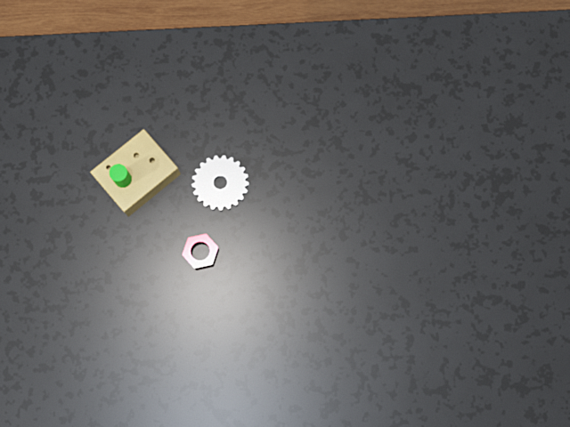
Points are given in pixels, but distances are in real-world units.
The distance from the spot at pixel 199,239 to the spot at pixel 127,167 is 107 mm.
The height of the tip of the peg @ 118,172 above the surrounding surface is 26 mm.
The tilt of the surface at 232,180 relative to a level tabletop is 0°.
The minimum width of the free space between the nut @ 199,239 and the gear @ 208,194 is 29 mm.
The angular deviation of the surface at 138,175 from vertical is 90°.
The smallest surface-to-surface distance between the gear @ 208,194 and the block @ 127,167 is 15 mm.
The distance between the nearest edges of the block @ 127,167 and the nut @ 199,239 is 63 mm.
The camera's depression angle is 77°.
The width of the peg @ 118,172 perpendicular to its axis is 18 mm.
